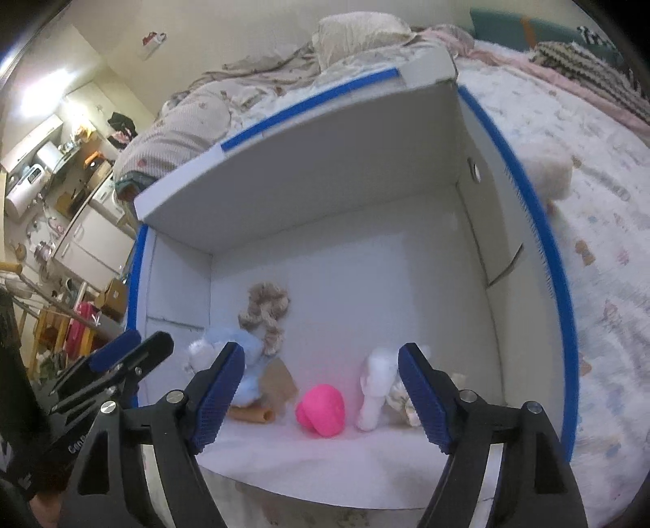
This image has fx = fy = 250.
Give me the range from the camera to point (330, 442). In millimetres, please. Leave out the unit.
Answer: 163
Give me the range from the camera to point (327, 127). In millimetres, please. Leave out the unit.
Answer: 153
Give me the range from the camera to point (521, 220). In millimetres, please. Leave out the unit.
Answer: 93
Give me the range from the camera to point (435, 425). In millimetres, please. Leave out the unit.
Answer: 66
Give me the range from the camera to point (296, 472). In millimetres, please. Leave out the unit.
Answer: 116
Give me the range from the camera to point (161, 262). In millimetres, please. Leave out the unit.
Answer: 246
